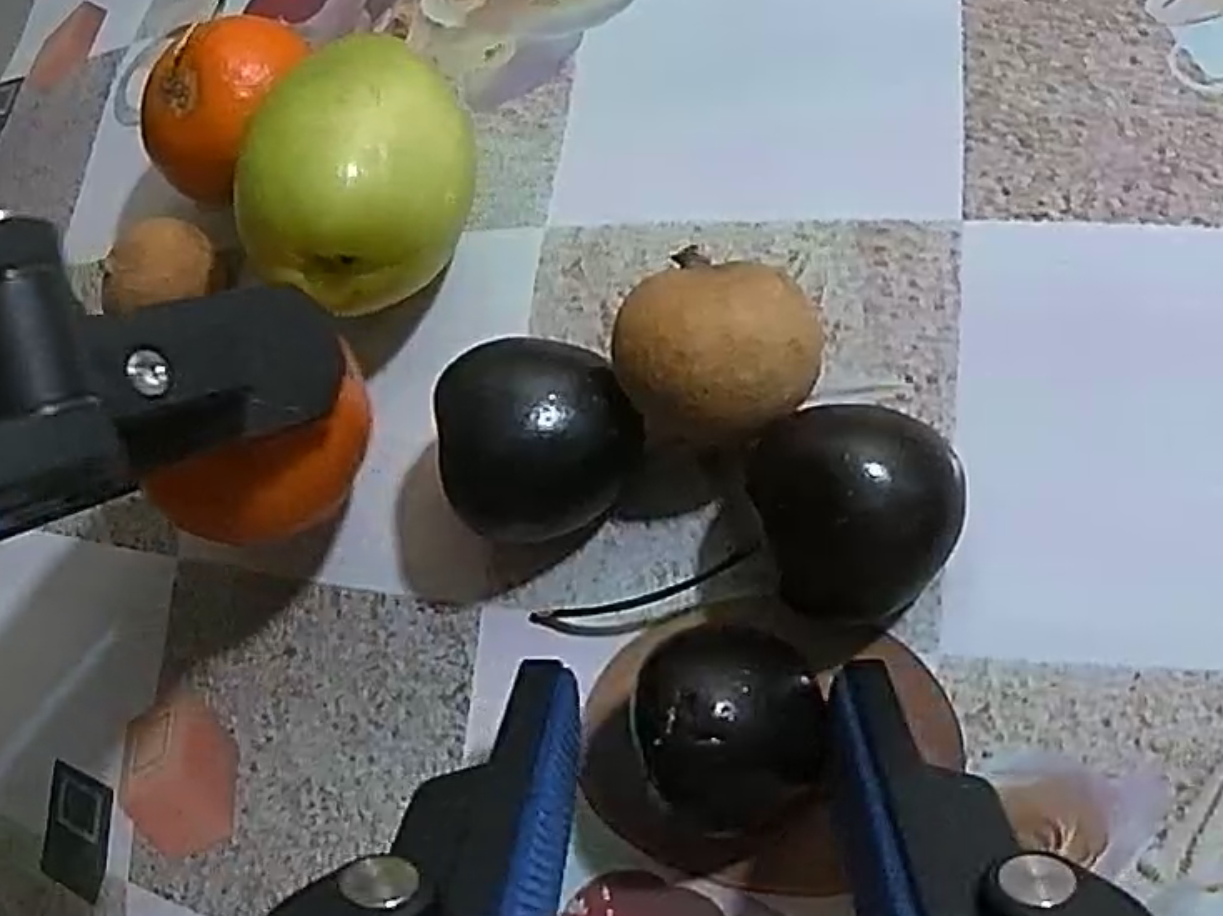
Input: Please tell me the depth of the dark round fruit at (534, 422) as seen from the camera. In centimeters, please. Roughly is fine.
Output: 13cm.
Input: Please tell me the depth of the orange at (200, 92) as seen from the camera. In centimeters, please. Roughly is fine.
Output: 16cm.
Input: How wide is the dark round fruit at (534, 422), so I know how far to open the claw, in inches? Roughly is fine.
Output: 1in.
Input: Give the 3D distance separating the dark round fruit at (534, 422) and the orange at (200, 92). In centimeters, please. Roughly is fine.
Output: 9cm.
